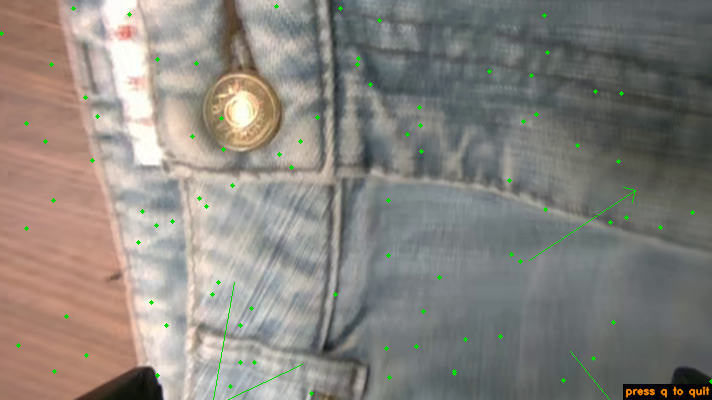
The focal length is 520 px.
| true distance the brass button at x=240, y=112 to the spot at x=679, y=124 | 4 inches |
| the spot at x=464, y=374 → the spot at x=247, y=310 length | 3 inches |
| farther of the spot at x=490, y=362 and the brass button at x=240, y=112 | the spot at x=490, y=362 |
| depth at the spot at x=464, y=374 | 6 inches |
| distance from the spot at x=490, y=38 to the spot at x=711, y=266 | 4 inches |
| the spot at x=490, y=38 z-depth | 5 inches |
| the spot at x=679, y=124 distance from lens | 5 inches |
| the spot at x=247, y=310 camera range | 6 inches |
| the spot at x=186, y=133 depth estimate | 6 inches |
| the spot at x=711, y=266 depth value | 5 inches |
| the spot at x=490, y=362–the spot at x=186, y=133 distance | 4 inches |
